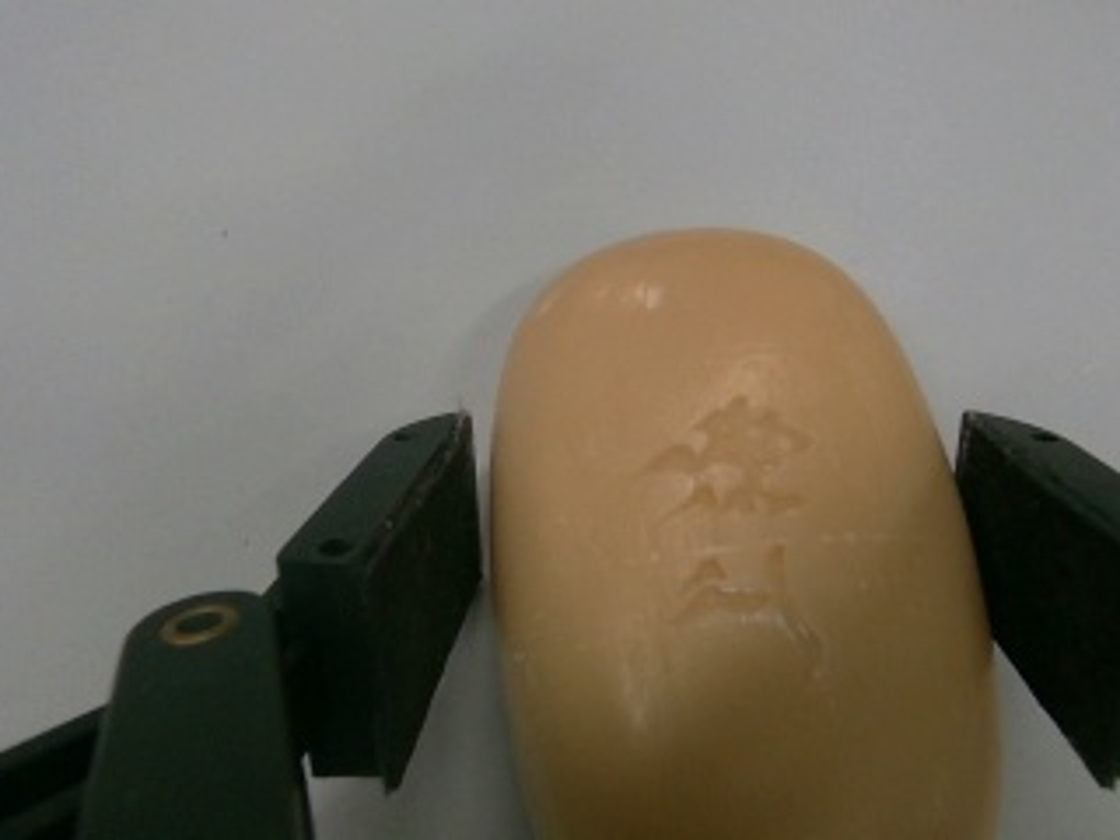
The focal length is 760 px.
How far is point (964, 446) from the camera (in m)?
0.092
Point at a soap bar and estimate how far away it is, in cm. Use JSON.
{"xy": [740, 603], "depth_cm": 7.5}
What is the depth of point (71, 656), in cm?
10.1
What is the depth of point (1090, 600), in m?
0.071
